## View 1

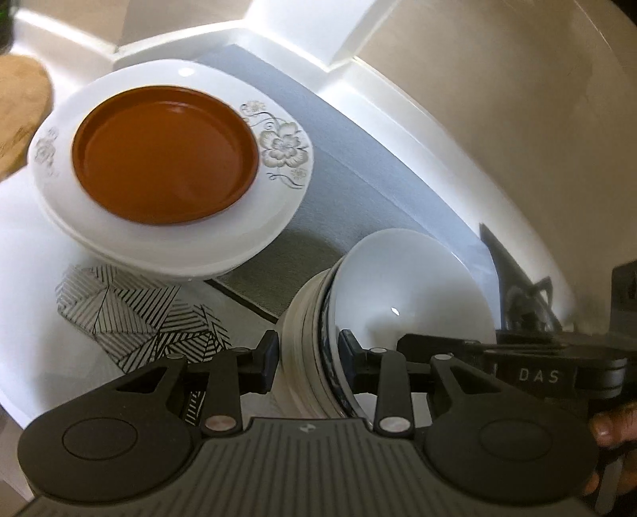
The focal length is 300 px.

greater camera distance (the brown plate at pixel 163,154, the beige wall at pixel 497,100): the beige wall
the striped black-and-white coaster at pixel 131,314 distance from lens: 14.7 cm
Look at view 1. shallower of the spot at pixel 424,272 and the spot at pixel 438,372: the spot at pixel 438,372
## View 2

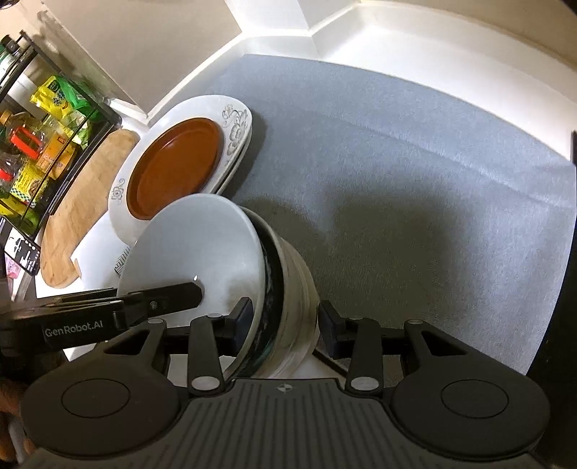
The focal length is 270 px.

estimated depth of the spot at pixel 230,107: 28.3 cm
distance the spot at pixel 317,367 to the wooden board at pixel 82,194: 50.9 cm
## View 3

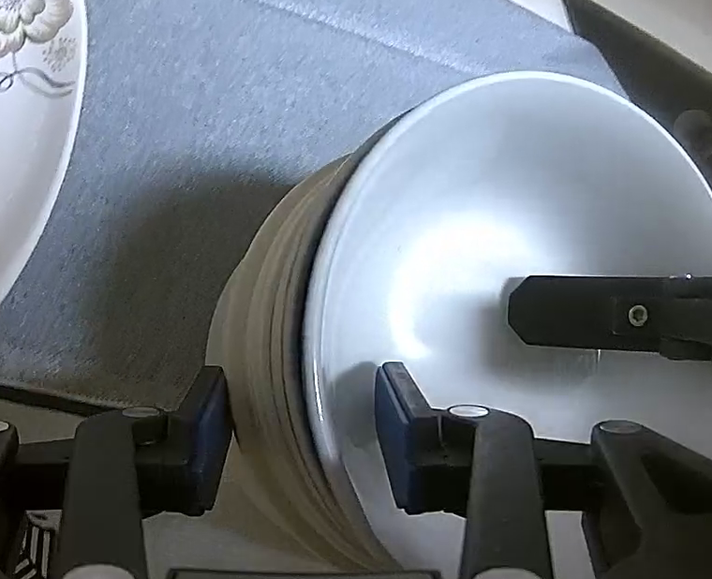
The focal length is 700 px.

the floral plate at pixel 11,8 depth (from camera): 20.3 cm
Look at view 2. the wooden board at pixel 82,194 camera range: 40.9 cm
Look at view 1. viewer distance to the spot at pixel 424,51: 36.6 cm
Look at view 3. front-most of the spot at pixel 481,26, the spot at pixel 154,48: the spot at pixel 154,48
